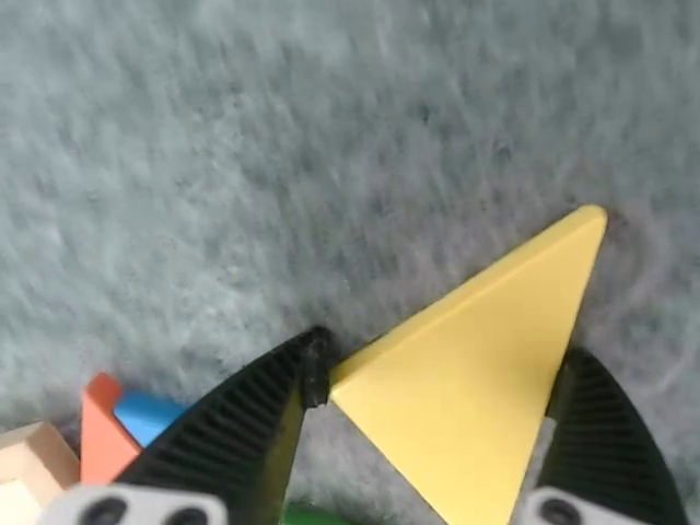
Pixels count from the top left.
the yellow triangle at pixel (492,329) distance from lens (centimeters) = 10
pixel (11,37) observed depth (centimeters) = 10
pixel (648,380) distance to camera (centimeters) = 11
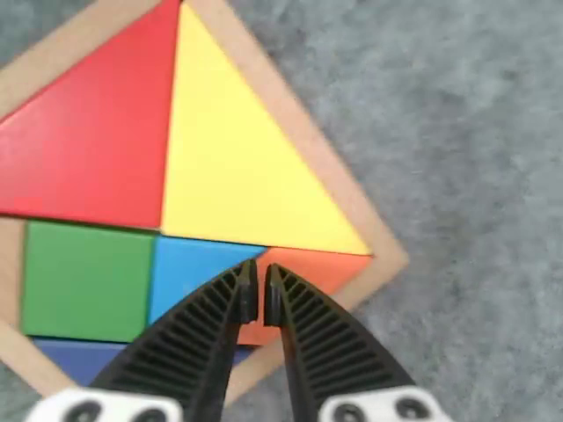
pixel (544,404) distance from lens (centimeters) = 18
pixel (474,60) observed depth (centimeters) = 14
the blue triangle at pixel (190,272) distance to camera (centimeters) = 13
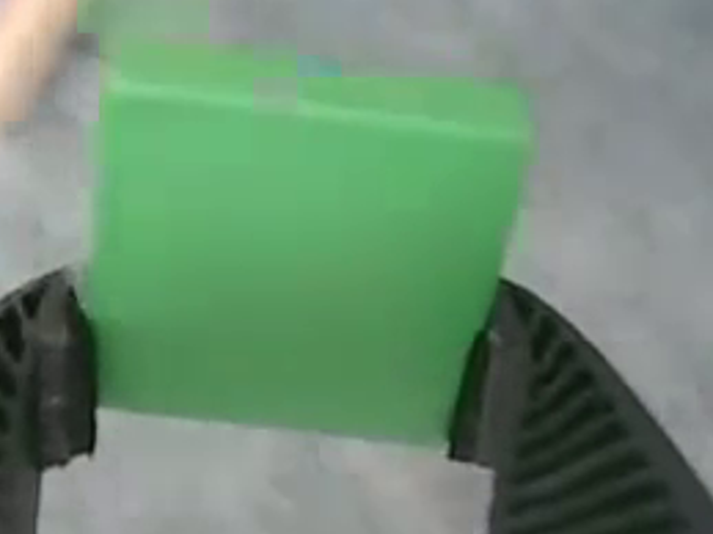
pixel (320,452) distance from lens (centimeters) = 24
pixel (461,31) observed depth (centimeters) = 21
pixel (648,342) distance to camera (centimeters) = 24
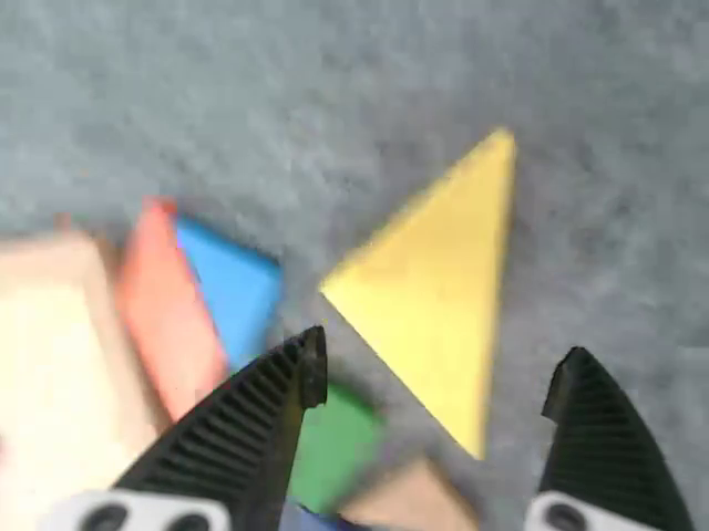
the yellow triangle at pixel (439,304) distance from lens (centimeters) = 14
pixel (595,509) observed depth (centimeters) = 7
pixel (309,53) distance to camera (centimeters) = 14
